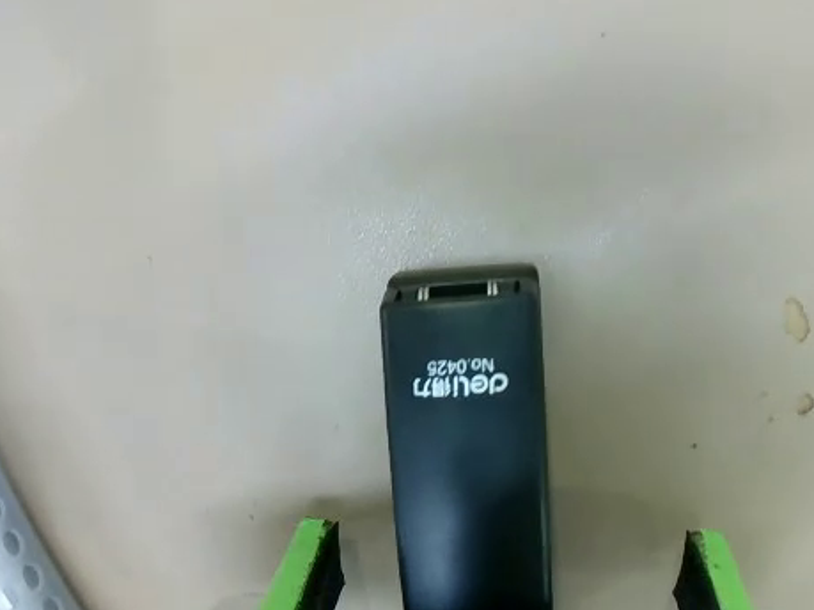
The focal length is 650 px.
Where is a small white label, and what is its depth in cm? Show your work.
Pixel: (451, 378)
Opposite edges: (413, 381), (505, 374)
Size in pixels = √((505 - 413)² + (381 - 374)²) = 92 px
Actual size ≈ 1.7 cm
Depth = focal length × actual size / size in pixels = 650 × 1.7 / 92 = 12.0 cm
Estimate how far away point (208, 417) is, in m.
0.155
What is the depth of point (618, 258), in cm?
13.3
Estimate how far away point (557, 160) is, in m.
0.130
